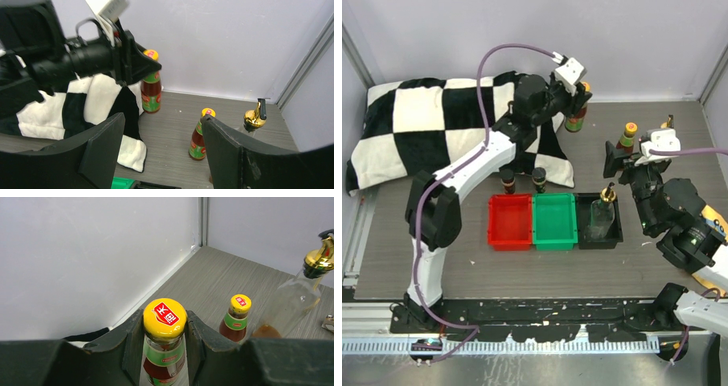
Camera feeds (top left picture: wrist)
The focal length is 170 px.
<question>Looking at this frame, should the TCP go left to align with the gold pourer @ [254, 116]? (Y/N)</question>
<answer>N</answer>
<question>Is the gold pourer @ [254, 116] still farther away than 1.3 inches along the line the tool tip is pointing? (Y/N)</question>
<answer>Y</answer>
